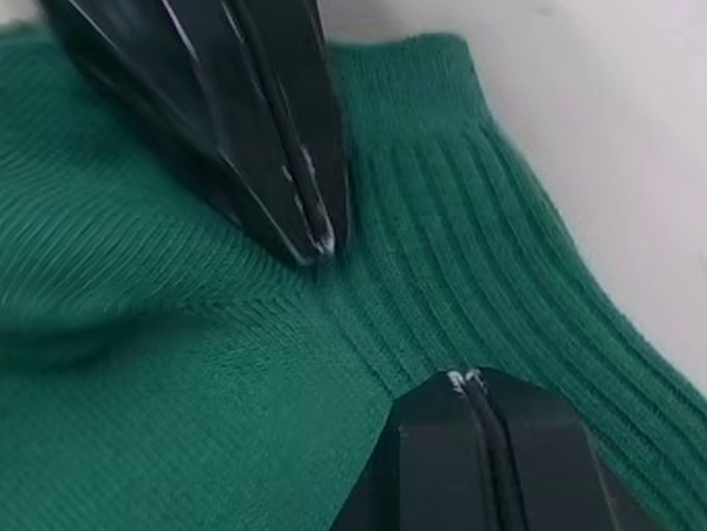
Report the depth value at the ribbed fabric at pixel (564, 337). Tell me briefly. The camera is separated from the ribbed fabric at pixel (564, 337) by 0.105 m.
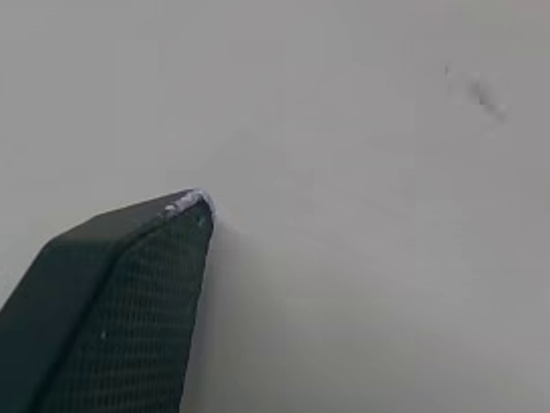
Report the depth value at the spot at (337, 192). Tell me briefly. The camera is separated from the spot at (337, 192) by 0.114 m.
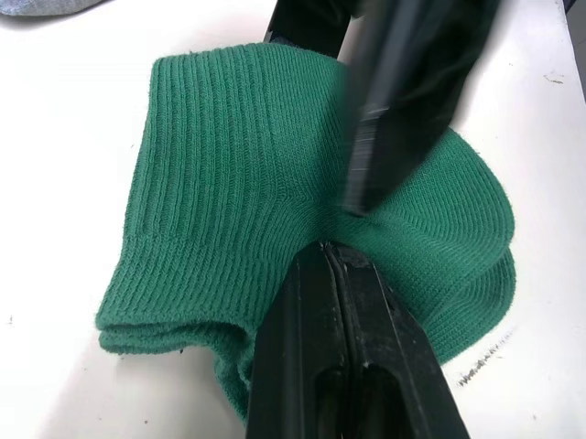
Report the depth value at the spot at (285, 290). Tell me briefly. The camera is separated from the spot at (285, 290) by 0.074 m.
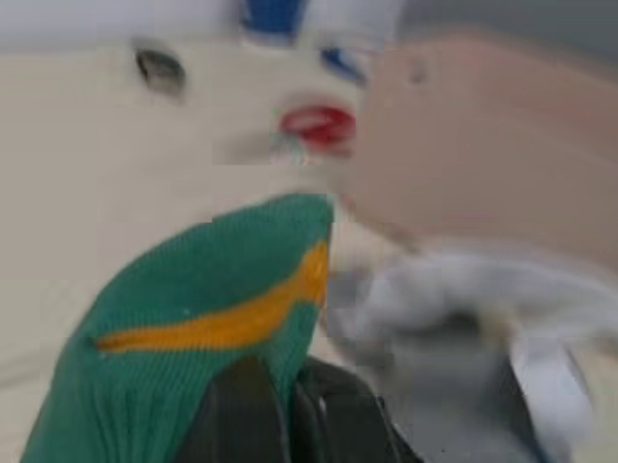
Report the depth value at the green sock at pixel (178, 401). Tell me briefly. The camera is separated from the green sock at pixel (178, 401) by 0.097 m.
